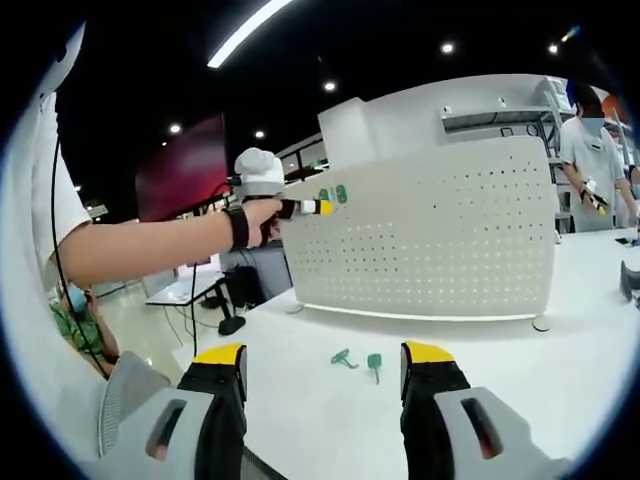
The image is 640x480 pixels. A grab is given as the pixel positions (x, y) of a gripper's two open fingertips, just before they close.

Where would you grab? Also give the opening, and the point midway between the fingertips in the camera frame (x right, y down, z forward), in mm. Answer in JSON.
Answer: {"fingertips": [[334, 352], [353, 359]], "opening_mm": 50, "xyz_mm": [41, 216, 380]}

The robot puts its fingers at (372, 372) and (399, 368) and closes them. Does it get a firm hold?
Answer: No

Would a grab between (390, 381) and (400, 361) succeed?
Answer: No

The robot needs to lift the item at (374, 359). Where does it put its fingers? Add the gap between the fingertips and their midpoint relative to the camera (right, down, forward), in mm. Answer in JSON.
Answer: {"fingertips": [[362, 369], [388, 365]], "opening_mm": 46, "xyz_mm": [91, 210, 320]}

